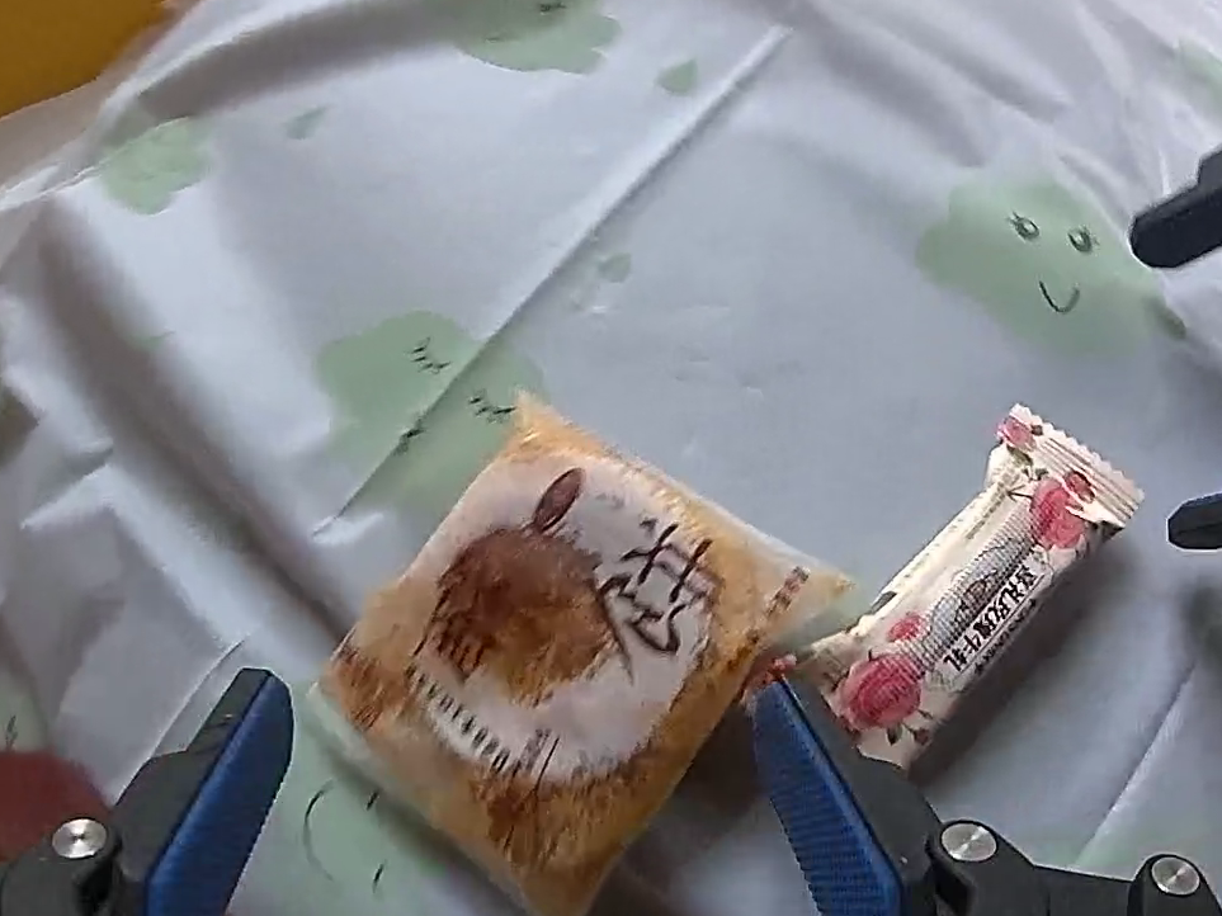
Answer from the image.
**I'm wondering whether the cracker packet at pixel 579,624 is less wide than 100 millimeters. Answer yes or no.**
yes

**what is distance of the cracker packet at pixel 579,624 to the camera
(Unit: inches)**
5.0 inches

